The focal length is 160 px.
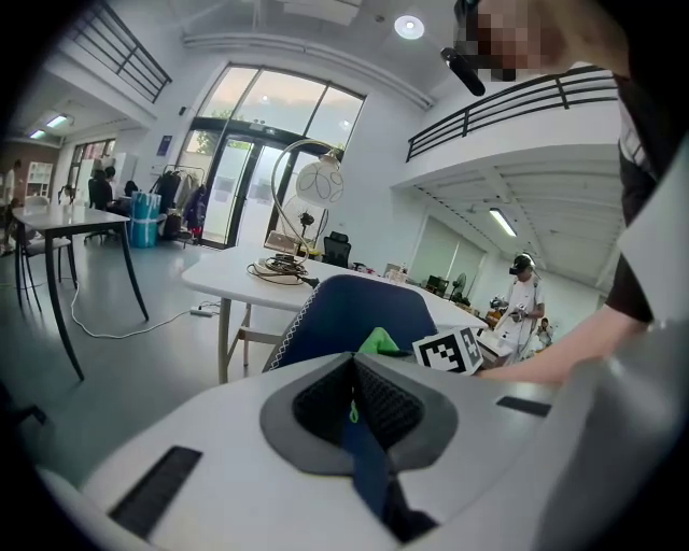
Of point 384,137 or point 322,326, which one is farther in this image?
point 384,137

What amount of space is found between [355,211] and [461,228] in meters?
3.310

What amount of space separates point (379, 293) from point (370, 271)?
2917mm

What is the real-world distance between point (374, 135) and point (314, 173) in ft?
12.707

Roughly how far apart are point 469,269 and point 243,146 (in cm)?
718.8

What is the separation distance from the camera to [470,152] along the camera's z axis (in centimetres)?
149.4

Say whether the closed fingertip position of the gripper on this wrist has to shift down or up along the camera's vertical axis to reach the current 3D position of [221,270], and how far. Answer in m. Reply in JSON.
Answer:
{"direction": "up", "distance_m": 0.064}

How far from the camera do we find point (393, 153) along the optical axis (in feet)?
10.140

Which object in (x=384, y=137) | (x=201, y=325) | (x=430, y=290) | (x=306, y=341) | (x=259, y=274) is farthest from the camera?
(x=430, y=290)

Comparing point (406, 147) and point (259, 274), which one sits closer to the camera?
point (259, 274)

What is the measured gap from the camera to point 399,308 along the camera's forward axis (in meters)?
0.356

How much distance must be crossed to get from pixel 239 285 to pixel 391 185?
12.327 ft

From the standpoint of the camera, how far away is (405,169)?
9.586ft

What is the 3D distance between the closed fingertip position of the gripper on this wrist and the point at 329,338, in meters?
0.172

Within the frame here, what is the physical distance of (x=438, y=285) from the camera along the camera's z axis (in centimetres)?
391.3

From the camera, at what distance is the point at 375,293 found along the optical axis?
1.109 feet

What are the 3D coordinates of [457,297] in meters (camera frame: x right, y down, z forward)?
(3.721, 0.764, 4.891)

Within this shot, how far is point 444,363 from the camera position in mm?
183

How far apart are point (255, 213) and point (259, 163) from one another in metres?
1.058

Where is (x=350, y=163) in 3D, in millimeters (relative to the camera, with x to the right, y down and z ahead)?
(69, -2338, 3001)

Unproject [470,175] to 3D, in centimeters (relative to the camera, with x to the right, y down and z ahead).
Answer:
(204.7, -164.4, 206.1)

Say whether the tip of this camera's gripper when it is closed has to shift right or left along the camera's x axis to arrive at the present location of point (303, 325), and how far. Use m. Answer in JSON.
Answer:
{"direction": "left", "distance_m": 0.080}

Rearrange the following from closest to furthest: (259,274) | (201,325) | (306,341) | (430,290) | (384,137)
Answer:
(306,341) → (259,274) → (201,325) → (384,137) → (430,290)

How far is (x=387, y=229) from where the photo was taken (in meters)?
3.545

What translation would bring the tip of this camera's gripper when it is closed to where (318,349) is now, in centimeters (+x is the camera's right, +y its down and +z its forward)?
(-5.6, 6.9, 14.2)

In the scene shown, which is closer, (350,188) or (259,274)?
(259,274)

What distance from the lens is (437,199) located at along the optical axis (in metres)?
3.573
